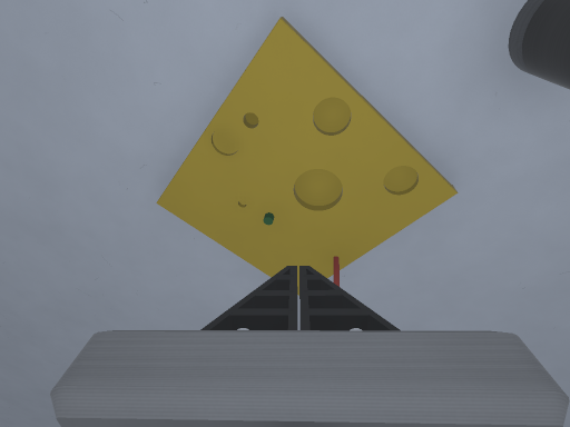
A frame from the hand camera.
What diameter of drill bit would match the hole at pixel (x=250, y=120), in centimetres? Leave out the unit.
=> 1.1
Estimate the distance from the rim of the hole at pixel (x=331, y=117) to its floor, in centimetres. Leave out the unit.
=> 0.6
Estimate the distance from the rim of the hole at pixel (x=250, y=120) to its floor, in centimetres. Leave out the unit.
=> 0.7
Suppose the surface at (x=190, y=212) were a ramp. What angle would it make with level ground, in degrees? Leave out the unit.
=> 0
